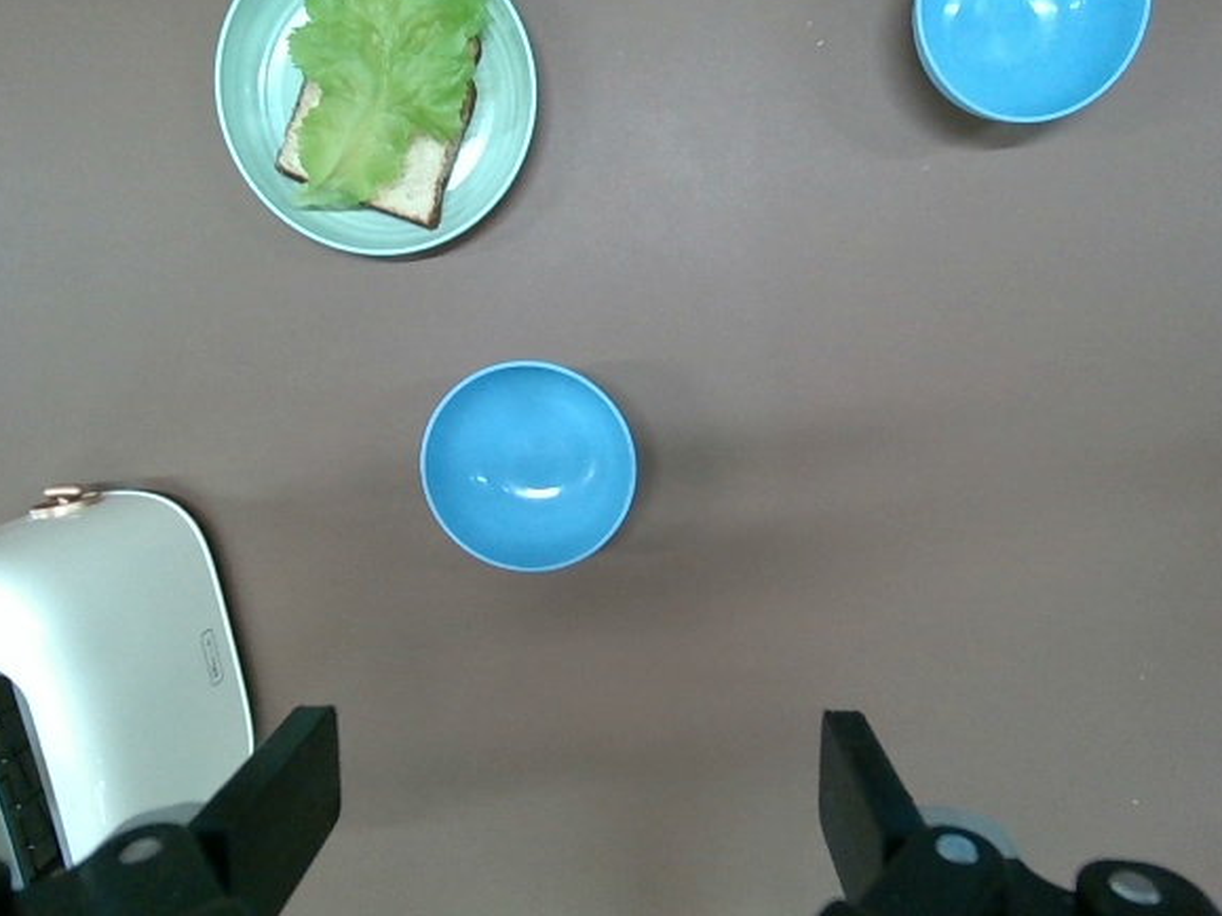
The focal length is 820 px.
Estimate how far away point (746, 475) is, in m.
0.56
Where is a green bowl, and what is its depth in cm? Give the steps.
Position in the image: (256, 72)
Opposite edges: (216, 87), (535, 87)
Apparent span = 535 − 216 = 319 px
Physical span ≈ 19.8 cm
Depth = focal length × physical span ÷ apparent span = 820 × 19.8 ÷ 319 = 50.9 cm
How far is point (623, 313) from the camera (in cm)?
54.8
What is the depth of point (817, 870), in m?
0.61
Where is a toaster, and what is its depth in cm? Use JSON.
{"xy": [102, 699], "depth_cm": 43.8}
